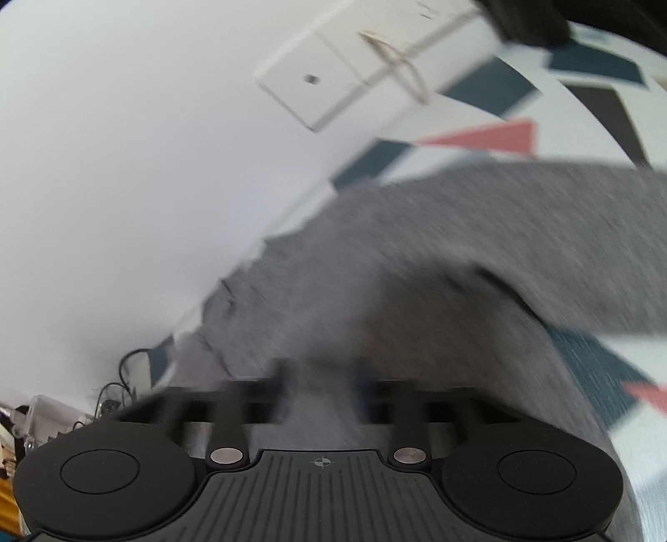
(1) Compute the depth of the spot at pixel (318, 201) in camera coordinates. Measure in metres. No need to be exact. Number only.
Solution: 0.36
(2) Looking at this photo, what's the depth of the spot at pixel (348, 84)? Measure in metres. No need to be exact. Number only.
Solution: 0.29
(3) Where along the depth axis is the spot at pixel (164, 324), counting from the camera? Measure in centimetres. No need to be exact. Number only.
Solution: 48
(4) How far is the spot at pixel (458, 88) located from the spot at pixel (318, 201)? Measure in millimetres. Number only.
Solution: 220
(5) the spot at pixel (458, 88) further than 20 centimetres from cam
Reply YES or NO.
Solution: YES
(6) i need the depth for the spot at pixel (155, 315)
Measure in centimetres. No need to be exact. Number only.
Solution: 47
